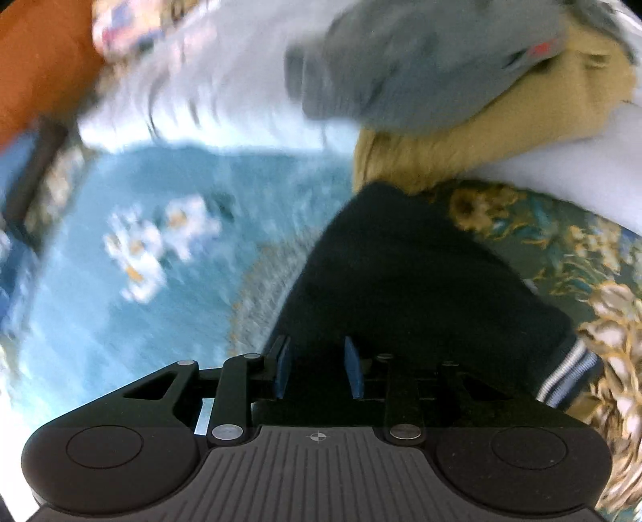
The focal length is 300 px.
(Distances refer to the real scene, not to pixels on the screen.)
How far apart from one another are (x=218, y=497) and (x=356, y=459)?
0.091ft

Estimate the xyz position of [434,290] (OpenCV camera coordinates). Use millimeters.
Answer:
(60, 8, 147)

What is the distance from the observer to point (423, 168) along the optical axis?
19.7 centimetres

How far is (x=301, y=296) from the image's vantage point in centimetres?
16.6

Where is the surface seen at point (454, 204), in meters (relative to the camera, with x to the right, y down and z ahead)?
(0.122, -0.062, 0.243)

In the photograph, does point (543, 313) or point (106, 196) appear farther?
point (106, 196)

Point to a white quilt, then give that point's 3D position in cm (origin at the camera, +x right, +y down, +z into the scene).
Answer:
[225, 92], at (-11.4, -22.6, 31.1)

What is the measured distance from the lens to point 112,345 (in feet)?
1.04

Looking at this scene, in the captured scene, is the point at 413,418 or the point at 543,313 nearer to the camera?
the point at 413,418

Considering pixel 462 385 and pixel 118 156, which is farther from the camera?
pixel 118 156

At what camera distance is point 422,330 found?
0.14m

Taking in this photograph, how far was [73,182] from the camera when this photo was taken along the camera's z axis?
0.49 metres

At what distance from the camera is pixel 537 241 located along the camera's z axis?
21.4 cm

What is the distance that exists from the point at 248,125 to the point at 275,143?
0.04 m

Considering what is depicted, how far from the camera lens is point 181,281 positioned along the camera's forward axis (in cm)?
30.9

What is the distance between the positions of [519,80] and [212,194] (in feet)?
1.10

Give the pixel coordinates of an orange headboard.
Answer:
(40, 60)

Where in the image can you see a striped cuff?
(570, 374)

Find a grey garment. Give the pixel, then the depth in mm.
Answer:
(421, 52), 136 mm

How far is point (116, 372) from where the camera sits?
0.989 ft

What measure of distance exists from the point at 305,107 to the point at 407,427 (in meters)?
0.21
